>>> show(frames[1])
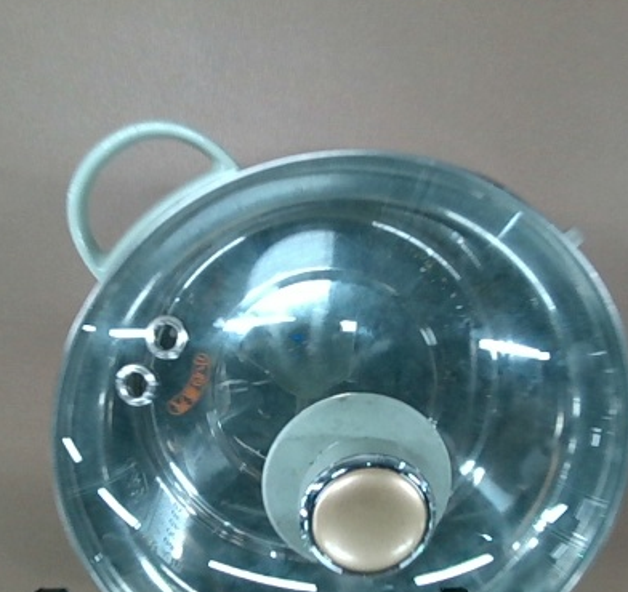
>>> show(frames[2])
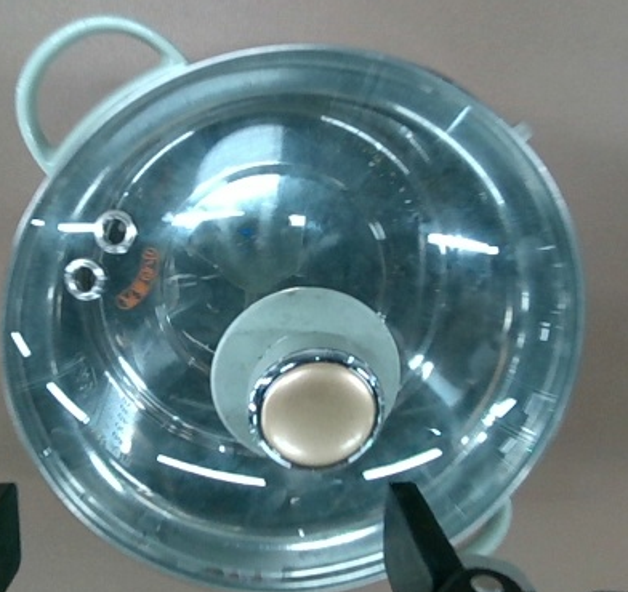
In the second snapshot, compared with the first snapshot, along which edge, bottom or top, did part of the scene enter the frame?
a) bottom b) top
a)
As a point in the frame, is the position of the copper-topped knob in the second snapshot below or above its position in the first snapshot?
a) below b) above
b)
